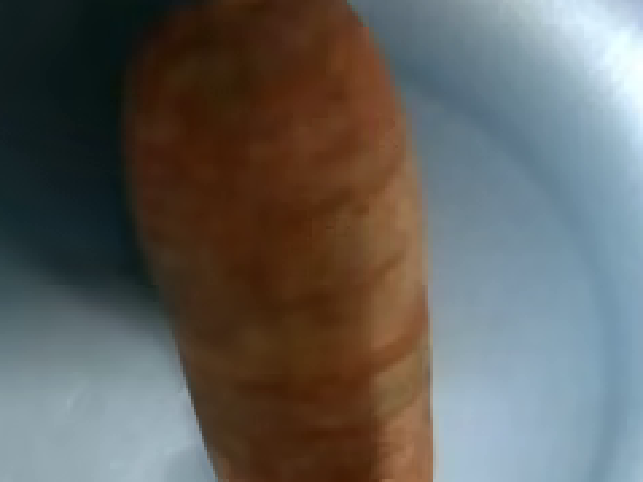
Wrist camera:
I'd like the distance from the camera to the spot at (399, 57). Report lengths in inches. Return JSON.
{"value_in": 3.8}
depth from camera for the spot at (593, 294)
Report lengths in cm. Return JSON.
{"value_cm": 11.5}
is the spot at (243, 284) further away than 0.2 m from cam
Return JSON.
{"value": false}
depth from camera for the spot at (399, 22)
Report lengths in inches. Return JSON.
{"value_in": 3.8}
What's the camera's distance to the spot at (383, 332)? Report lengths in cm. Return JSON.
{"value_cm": 8.8}
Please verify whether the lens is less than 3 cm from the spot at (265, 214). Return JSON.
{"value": false}
